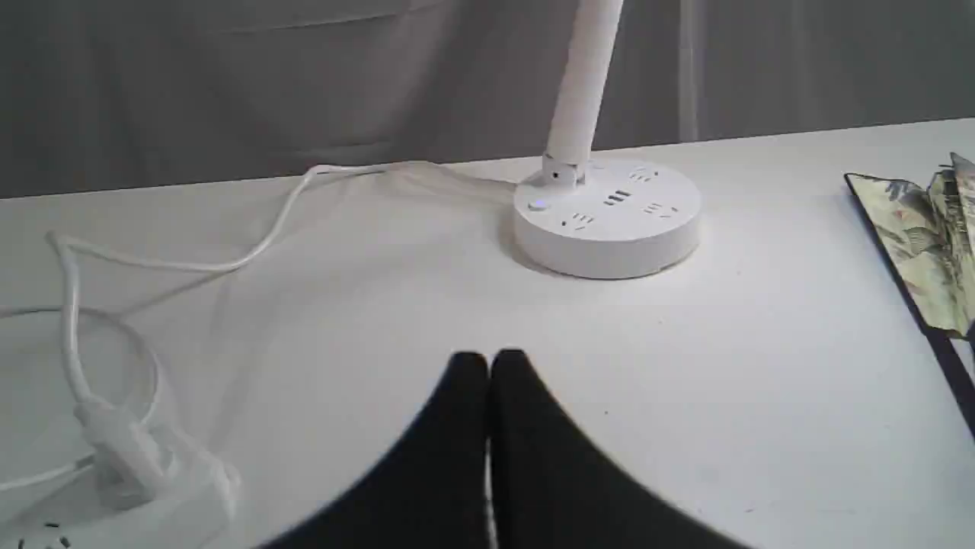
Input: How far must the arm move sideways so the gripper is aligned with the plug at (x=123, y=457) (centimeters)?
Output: Left by 16.1 cm.
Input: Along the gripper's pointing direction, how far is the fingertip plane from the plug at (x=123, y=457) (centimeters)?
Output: 15.6 cm.
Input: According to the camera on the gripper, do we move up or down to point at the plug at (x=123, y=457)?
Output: Down.
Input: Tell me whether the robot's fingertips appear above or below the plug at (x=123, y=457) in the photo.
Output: Above.
